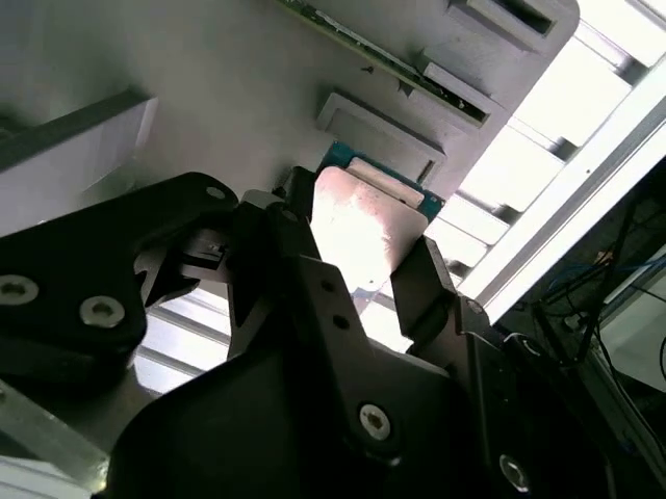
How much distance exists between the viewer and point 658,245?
1.10 meters

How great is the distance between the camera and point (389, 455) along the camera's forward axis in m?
0.06

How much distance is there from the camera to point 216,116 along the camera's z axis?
186 mm

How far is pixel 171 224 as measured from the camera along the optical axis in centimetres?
9.2

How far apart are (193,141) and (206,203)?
100 millimetres

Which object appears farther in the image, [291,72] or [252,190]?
[291,72]

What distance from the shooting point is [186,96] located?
0.596ft

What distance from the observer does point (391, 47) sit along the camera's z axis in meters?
0.17

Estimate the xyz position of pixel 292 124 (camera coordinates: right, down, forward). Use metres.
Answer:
(-0.018, -0.055, 0.186)

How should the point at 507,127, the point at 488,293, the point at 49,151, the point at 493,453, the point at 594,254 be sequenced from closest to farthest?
the point at 493,453
the point at 49,151
the point at 507,127
the point at 488,293
the point at 594,254

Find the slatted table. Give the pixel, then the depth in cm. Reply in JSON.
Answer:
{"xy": [526, 157], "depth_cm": 19.5}

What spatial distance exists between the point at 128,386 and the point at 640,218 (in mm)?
1307

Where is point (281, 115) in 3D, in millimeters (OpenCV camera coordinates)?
(-23, -58, 185)

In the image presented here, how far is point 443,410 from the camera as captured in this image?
82 mm

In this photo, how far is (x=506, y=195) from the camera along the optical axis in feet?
0.68

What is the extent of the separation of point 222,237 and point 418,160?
0.10 metres

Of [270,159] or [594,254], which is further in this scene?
[594,254]

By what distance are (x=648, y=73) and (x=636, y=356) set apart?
131.2 cm
